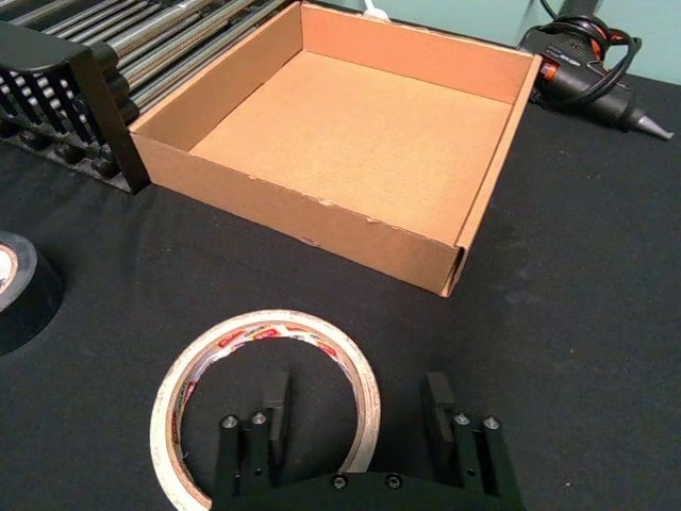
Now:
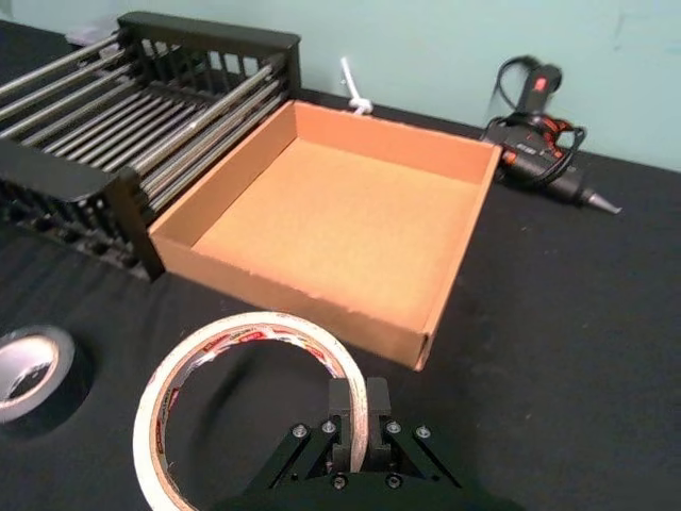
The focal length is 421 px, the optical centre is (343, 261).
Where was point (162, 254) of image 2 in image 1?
[145, 159]
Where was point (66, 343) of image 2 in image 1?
[27, 251]
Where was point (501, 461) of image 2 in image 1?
[543, 398]
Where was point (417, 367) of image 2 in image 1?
[444, 293]
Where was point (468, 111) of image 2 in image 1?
[498, 27]
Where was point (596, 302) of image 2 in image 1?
[647, 231]
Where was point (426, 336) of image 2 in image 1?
[461, 251]
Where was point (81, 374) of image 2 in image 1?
[47, 288]
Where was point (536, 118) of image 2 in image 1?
[584, 24]
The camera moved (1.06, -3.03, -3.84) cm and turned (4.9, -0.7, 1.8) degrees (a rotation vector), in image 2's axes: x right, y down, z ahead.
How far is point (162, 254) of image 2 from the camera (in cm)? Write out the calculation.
In image 1: (145, 159)
Lens distortion: small
Without the rotation = (145, 159) rotated by (-4.9, 0.7, -1.8) degrees = (152, 203)
Parallax in y = 203 - 254 = -51 px
Pixels from centre = 203 - 261 = -58 px
Depth = (focal length × move down - pixels from centre × move ahead) / parallax = (421 × (-3.03) - (-58) × (-3.84)) / (-51) = (-1275.63 - 222.72) / (-51) = -1498.35 / (-51) = 29.4 cm
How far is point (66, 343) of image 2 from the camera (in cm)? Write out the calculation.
In image 1: (27, 251)
Lens distortion: small
Without the rotation = (27, 251) rotated by (-4.9, 0.7, -1.8) degrees = (35, 297)
Parallax in y = 297 - 343 = -46 px
Pixels from centre = 297 - 261 = 36 px
Depth = (focal length × move down - pixels from centre × move ahead) / parallax = (421 × (-3.03) - 36 × (-3.84)) / (-46) = (-1275.63 - (-138.24)) / (-46) = -1137.39 / (-46) = 24.7 cm
